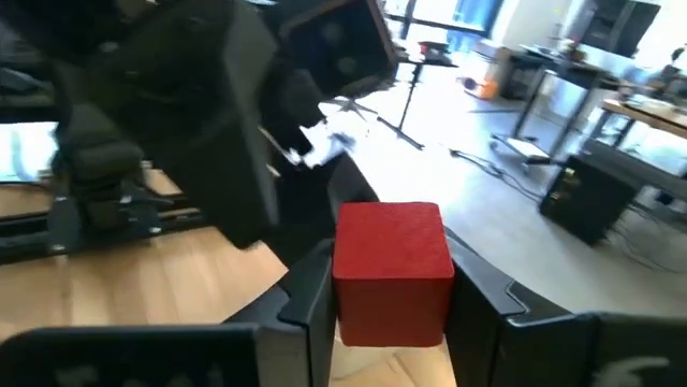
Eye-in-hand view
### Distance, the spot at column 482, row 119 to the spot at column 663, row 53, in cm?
173.5

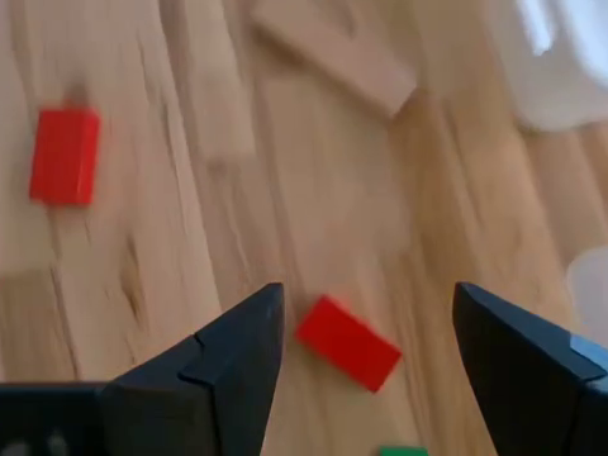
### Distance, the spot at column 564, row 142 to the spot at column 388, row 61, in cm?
13.7

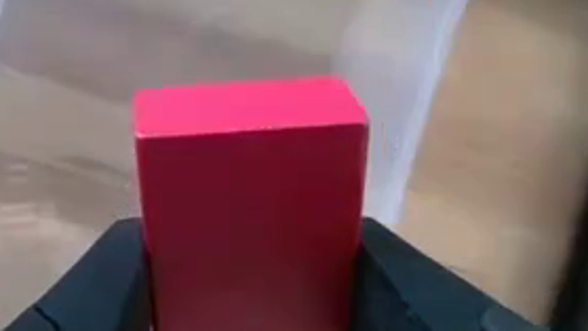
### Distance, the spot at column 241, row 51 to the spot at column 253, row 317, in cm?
15.5

